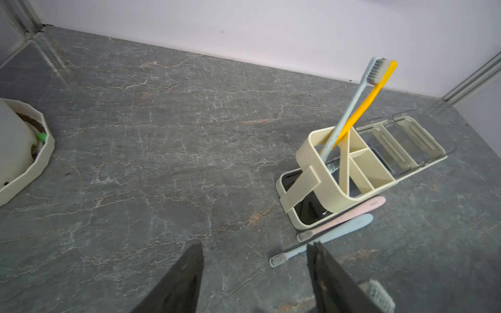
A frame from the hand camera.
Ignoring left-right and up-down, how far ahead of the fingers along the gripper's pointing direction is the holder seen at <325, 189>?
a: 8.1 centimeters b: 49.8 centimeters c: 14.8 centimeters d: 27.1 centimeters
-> a: 8.1 centimeters
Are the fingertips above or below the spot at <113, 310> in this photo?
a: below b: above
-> b: above
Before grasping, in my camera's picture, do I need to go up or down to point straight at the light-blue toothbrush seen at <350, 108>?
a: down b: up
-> b: up
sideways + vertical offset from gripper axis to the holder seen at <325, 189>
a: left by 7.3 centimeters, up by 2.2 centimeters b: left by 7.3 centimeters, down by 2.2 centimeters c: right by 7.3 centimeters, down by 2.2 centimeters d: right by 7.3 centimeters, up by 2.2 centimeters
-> c: right by 7.3 centimeters, down by 2.2 centimeters
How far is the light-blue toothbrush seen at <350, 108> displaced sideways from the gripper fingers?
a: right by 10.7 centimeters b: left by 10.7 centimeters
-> a: right by 10.7 centimeters
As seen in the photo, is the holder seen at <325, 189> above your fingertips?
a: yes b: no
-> a: yes
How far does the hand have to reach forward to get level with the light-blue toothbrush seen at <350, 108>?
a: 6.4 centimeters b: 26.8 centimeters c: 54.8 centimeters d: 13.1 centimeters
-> d: 13.1 centimeters
